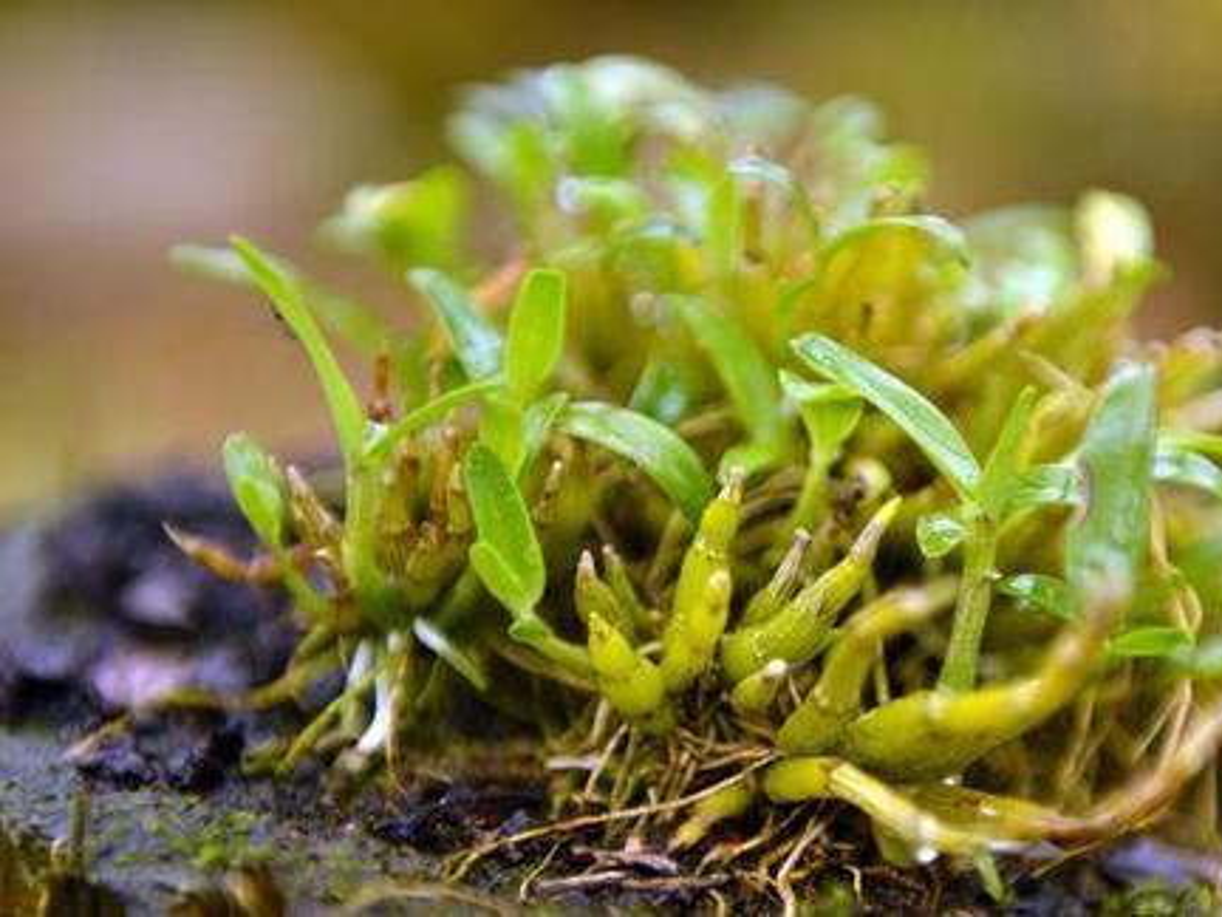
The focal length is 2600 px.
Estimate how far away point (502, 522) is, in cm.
18.5
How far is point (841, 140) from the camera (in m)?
0.235
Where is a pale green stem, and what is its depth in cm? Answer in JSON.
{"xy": [971, 607], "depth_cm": 18.5}
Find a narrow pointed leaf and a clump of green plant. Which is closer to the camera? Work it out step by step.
Narrow pointed leaf: at (1115, 485), depth ≈ 17.7 cm
Clump of green plant: at (790, 485), depth ≈ 20.3 cm
Comparison: 17.7 < 20.3
Closer: narrow pointed leaf
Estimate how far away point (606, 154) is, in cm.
22.5
